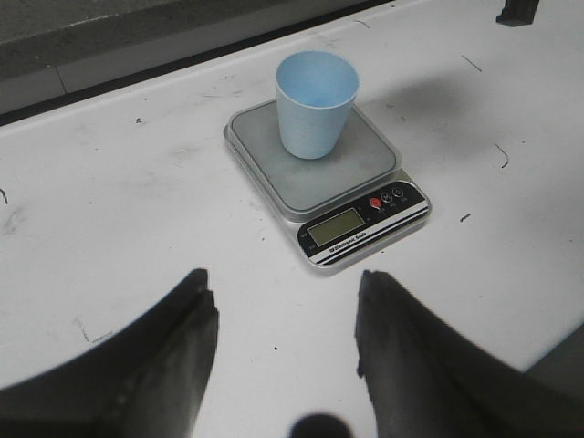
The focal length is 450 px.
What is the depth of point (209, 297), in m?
0.112
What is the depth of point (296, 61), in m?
0.412
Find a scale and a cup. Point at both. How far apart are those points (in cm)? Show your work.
Scale: at (343, 204), depth: about 43.6 cm
Cup: at (317, 82), depth: about 43.4 cm
Difference in the image plane: about 12.1 cm
Depth difference = 43.6 - 43.4 = 0.2 cm
Total distance = sqrt(difference in the image plane^2 + depth difference^2) = sqrt(12.1^2 + 0.2^2) = 12.1 cm
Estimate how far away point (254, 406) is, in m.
0.348
